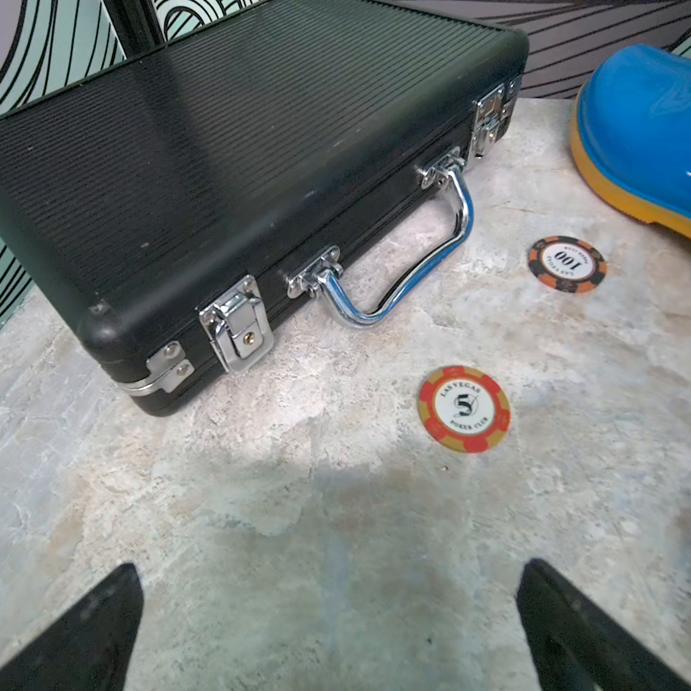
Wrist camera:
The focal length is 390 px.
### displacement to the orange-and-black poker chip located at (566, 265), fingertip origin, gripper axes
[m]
right 0.135 m, up 0.030 m and forward 0.157 m

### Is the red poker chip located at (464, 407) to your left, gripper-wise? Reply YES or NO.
NO

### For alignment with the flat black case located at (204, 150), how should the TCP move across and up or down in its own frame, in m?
left 0.063 m and up 0.085 m

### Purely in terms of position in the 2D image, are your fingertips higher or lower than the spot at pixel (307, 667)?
higher

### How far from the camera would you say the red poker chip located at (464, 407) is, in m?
0.179 m

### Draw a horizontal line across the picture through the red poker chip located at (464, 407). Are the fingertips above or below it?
below

